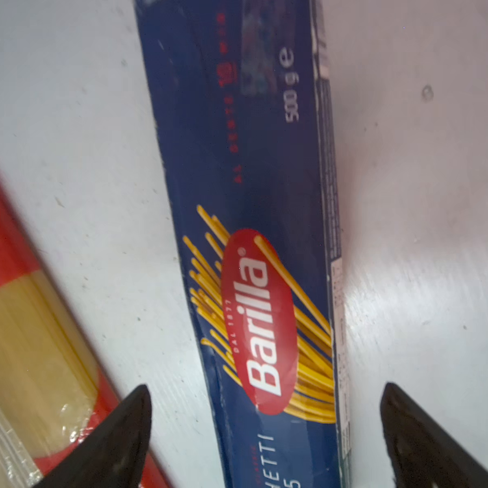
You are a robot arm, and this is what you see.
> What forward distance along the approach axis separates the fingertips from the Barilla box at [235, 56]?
Roughly 54 mm
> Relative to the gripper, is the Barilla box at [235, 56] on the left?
Yes
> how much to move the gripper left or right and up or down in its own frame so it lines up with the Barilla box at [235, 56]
Left by 12 mm; up by 100 mm
